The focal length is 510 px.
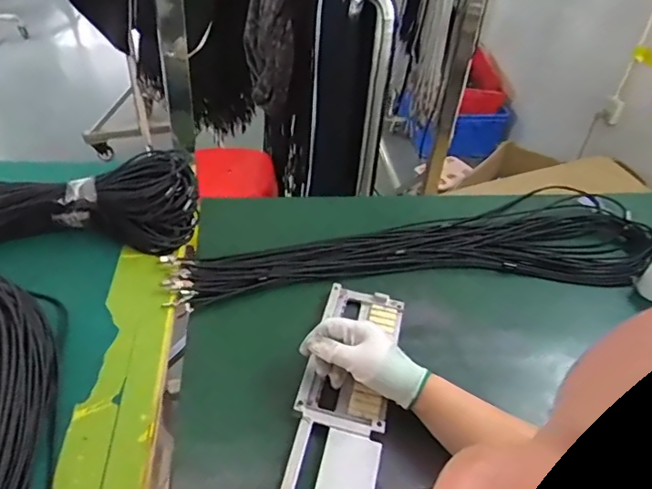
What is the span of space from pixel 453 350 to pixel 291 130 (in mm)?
915

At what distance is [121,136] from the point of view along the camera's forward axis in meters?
2.058

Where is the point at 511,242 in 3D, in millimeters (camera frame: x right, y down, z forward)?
(291, -3, 810)

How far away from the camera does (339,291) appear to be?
69.2cm

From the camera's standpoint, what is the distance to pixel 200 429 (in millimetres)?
540

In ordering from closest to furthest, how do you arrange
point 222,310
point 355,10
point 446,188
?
point 222,310 < point 355,10 < point 446,188

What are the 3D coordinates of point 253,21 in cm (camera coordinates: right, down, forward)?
(-18.1, -55.8, 126.5)

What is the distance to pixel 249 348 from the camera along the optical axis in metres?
0.615

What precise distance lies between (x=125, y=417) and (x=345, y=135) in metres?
0.902

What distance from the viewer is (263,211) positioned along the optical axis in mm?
848

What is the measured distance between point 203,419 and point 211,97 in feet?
5.186

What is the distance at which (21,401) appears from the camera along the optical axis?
0.477m

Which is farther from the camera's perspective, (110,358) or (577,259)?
(577,259)

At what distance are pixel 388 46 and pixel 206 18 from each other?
933mm

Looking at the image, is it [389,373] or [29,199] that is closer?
[389,373]

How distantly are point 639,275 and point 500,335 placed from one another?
0.258 m

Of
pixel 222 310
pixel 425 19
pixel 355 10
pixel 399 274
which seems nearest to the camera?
pixel 222 310

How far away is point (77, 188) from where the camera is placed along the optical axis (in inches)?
26.78

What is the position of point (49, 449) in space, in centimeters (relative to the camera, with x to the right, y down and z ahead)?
(-26.9, 19.9, 48.4)

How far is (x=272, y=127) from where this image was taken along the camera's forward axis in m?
1.487

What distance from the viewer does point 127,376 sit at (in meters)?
0.558

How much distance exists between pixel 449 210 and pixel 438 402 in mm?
384

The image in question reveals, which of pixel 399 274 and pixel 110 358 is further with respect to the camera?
pixel 399 274
